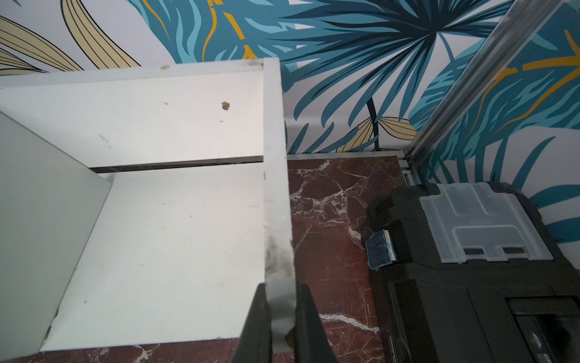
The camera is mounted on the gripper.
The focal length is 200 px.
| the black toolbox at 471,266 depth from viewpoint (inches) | 9.4 |
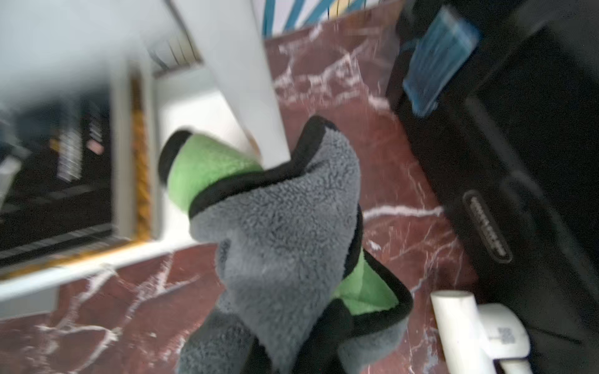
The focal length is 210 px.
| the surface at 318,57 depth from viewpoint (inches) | 13.8 |
